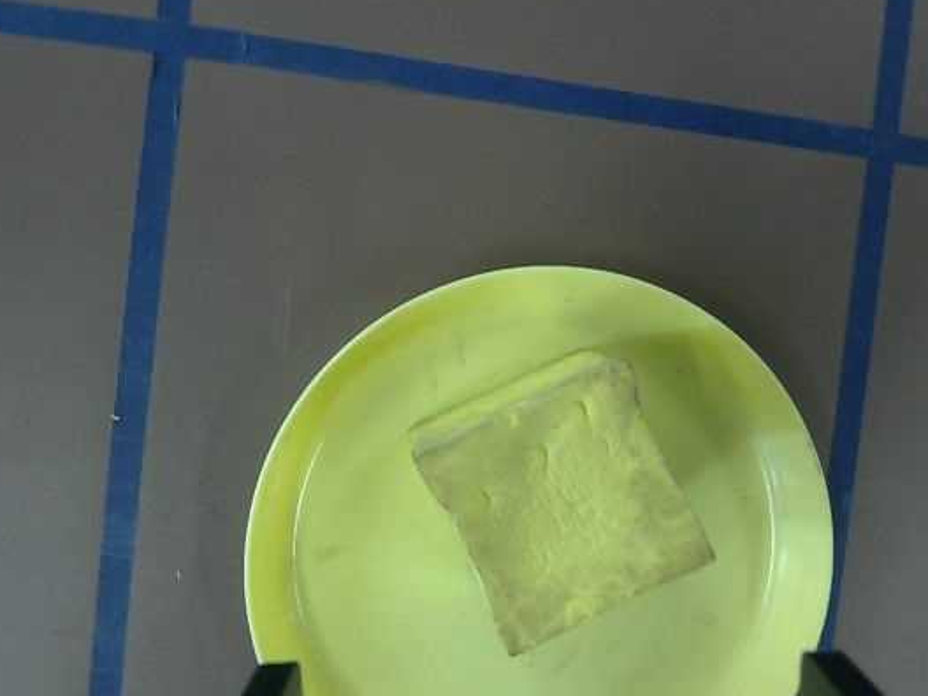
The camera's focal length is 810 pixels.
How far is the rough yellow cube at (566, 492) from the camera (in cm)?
21.0
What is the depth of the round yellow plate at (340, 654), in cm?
25.7
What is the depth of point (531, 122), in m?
0.262
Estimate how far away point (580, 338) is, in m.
0.262
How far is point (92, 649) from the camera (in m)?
0.256
